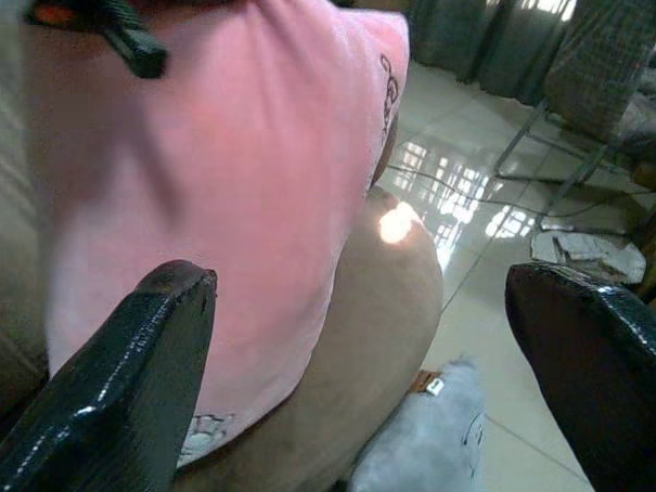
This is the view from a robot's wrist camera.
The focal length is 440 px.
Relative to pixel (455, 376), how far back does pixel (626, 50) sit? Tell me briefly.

Close to 59.6cm.

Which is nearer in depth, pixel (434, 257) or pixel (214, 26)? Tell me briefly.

Closer: pixel (214, 26)

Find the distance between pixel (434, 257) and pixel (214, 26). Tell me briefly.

About 57.8cm.

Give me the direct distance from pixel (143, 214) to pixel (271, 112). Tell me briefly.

Roughly 8.7cm in a straight line.

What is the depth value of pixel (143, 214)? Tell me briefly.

About 23.3cm.

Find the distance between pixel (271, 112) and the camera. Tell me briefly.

Estimated at 23.8cm.

